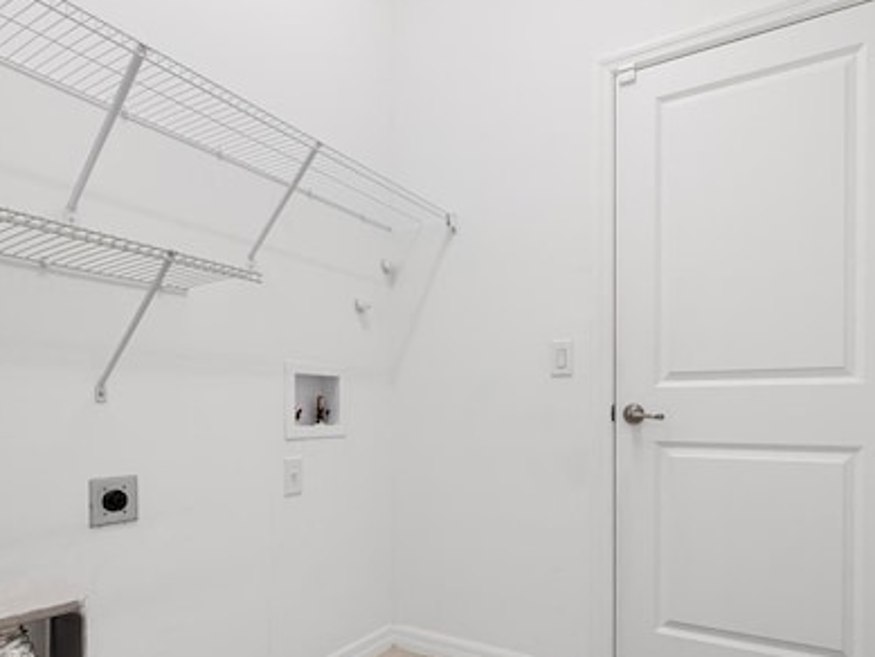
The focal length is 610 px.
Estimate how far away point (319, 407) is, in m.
2.031
